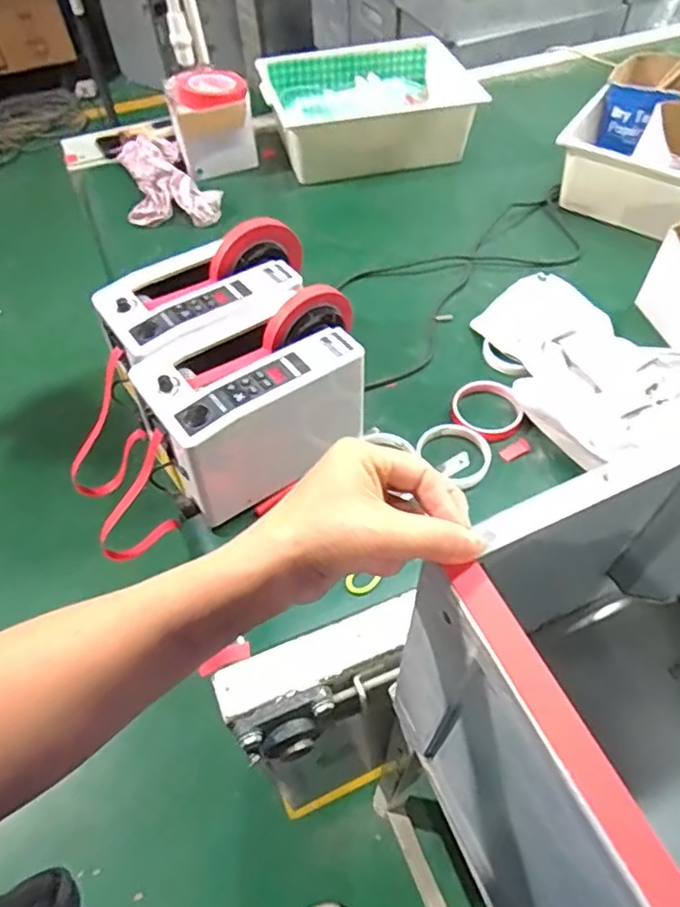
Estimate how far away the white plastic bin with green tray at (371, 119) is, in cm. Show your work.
Edges: (278, 127), (490, 96)
True span: about 40.9 cm
Span in pixels = sqrt((490 - 278)^2 + (127 - 96)^2) = 214 px
Focal length: about 610 px
Depth = focal length * true span / span in pixels = 610 * 40.9 / 214 = 116.6 cm
